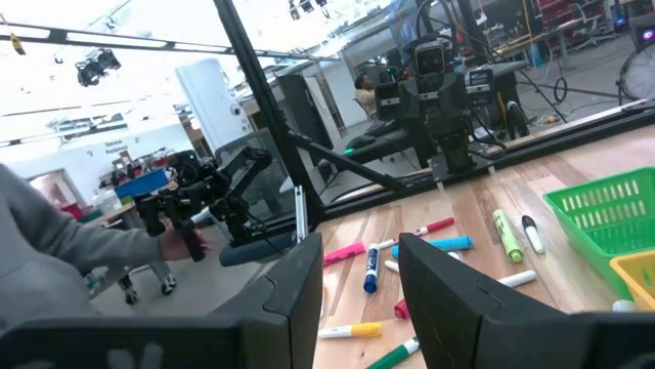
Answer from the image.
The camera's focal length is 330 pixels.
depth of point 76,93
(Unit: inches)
I'd say 154.6 in.
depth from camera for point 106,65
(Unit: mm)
Close to 3966 mm.
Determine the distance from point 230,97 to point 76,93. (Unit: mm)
Looks like 1865 mm.
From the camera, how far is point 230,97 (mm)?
Point 230,97 sits about 3878 mm away.
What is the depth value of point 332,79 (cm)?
Around 448.3 cm.
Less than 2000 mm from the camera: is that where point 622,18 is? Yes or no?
no
